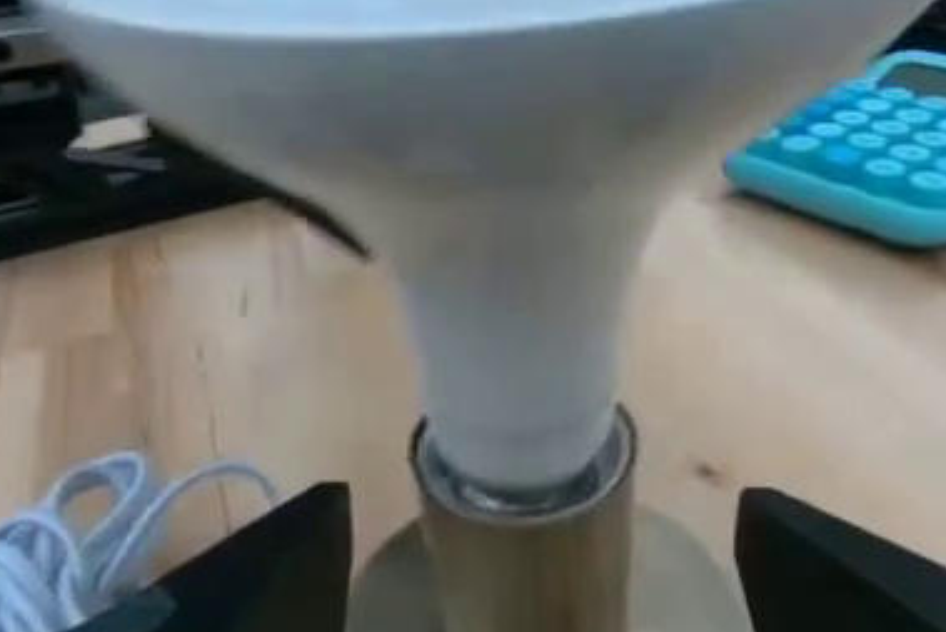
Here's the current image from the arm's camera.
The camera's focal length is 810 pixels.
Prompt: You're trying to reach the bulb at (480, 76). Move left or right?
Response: Left

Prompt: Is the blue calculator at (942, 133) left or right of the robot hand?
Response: Right

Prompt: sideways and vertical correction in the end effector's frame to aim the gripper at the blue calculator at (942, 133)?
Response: Right: 187 mm, up: 29 mm

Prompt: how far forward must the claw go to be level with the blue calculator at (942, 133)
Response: 259 mm

